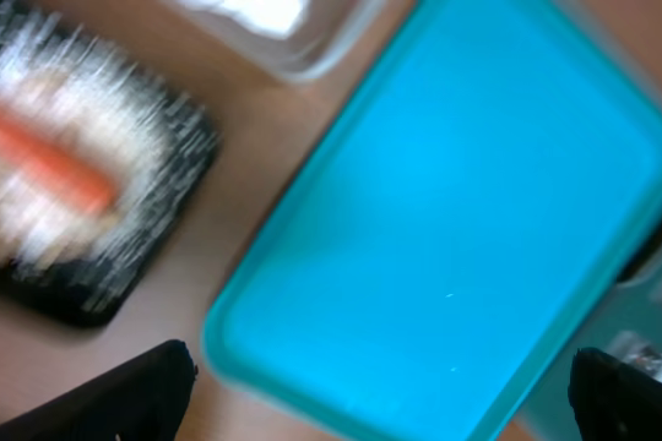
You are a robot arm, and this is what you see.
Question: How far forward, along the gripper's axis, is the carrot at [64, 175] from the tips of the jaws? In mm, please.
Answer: 190 mm

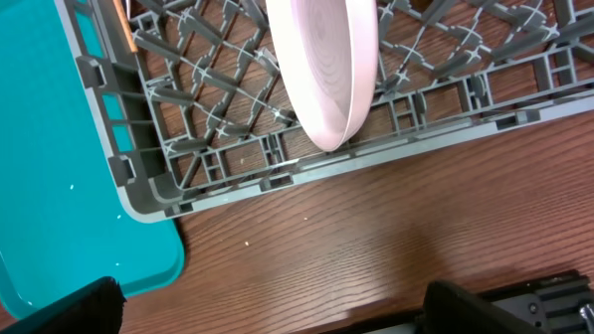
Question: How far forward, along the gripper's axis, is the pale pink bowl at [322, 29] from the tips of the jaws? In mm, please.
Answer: 204 mm

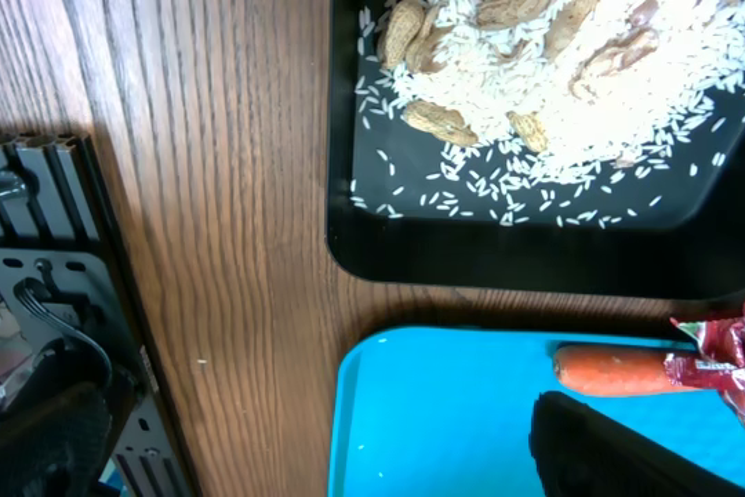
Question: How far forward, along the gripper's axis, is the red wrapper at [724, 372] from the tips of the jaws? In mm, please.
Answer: 102 mm

